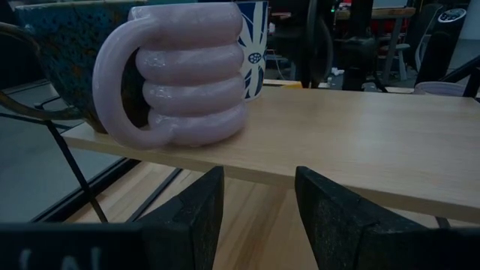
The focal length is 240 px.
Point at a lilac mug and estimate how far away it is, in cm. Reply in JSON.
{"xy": [187, 71], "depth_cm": 16.7}
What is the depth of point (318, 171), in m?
0.17
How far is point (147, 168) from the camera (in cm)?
42.2
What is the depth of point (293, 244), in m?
0.28
